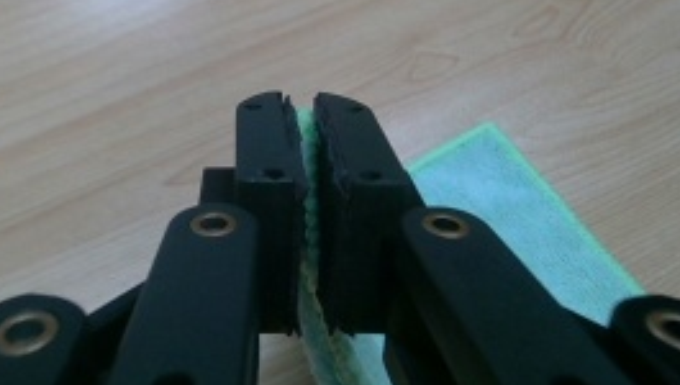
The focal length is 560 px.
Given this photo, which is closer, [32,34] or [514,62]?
[32,34]

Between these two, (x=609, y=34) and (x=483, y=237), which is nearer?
(x=483, y=237)

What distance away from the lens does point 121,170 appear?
221 millimetres

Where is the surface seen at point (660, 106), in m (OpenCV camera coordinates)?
(0.157, -0.043, 0.296)

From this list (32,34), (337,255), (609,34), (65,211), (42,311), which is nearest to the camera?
(42,311)

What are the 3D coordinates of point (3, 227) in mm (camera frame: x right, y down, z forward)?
(-129, 14, 200)

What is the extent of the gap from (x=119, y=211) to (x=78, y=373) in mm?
166

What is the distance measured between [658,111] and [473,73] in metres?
0.09

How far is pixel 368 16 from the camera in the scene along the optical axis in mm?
285

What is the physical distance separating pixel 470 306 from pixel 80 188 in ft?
0.62

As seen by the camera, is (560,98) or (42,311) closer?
(42,311)

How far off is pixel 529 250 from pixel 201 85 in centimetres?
15.6

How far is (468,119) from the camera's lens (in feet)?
0.88

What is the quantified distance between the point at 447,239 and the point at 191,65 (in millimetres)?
203

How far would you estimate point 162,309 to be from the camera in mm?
60

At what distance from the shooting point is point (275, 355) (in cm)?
20.3

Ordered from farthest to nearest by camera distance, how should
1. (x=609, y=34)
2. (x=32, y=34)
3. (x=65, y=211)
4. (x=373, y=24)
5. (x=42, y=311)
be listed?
(x=609, y=34)
(x=373, y=24)
(x=32, y=34)
(x=65, y=211)
(x=42, y=311)

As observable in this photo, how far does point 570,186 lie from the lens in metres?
0.26

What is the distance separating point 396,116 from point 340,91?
0.03 m

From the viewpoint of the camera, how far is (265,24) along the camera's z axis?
0.27m

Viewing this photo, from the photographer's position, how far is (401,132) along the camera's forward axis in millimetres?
257

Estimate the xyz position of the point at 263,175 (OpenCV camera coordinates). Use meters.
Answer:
(-0.012, -0.003, 0.085)

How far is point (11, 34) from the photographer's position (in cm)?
23.7
